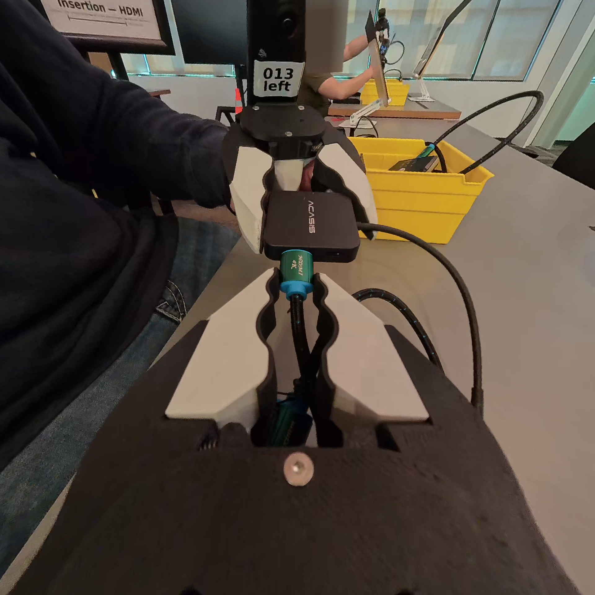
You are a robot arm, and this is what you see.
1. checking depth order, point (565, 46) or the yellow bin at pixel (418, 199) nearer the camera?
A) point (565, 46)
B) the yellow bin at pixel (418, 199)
B)
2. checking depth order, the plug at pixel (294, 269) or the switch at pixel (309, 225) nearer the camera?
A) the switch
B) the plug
B)
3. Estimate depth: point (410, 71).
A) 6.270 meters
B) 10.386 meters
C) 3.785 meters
C)
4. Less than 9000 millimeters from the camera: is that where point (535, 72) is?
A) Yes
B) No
A)
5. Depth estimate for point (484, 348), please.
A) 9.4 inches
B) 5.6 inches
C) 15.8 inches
A)
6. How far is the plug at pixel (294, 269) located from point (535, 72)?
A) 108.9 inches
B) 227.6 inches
B)
